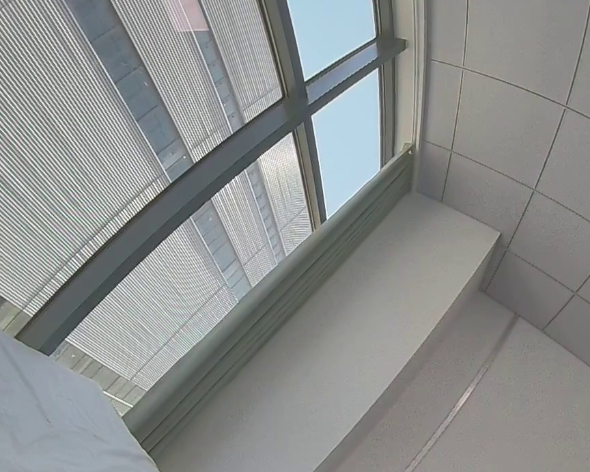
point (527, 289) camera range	2.64 metres
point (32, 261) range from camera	1.09 metres
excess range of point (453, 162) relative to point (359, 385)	0.57 metres
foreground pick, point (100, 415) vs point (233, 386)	Point (100, 415)
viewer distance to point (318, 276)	2.34 metres
